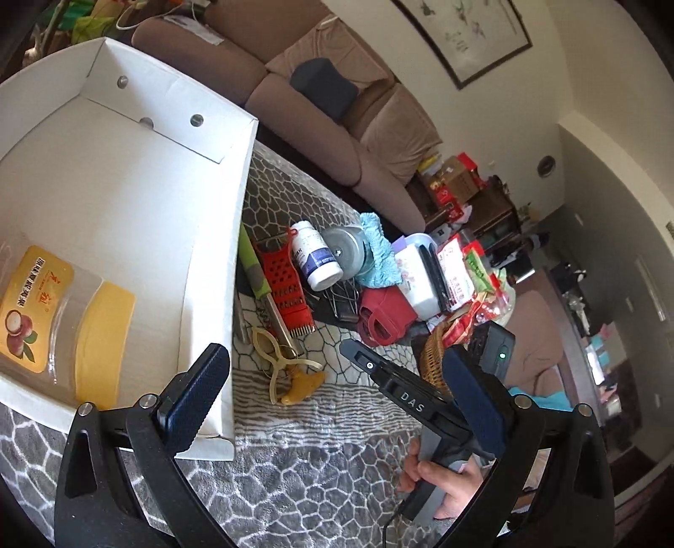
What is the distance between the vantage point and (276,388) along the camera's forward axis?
26.3 centimetres

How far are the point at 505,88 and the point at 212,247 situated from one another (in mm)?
2583

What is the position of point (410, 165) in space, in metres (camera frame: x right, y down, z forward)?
(0.532, -0.748, 1.680)

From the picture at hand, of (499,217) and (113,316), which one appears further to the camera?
(499,217)

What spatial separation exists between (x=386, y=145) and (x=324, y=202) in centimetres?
118.6

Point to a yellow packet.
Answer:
(38, 304)

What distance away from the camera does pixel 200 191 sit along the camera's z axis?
31.4 centimetres

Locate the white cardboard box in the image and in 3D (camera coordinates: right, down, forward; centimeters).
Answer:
[126,202], at (-23.4, -7.7, 21.4)

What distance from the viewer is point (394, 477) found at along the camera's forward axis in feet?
0.99

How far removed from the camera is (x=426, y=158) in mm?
1963

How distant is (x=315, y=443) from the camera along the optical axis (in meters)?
0.26

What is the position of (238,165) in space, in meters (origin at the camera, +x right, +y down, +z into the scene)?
(-0.109, -0.119, 0.261)

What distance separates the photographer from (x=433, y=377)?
0.49 m

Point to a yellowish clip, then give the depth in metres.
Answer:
(279, 363), 0.270 metres

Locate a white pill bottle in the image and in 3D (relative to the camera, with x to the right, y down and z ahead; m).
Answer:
[314, 257], at (-0.027, -0.019, 0.340)

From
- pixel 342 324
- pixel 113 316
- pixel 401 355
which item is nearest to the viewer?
pixel 113 316

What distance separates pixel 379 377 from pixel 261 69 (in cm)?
133.7

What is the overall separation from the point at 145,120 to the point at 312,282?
35.9cm

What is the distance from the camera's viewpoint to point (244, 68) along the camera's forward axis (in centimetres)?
76.7

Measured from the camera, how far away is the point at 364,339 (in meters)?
0.44

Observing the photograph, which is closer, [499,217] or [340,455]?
[340,455]

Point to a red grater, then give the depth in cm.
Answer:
[286, 287], 32.1 cm
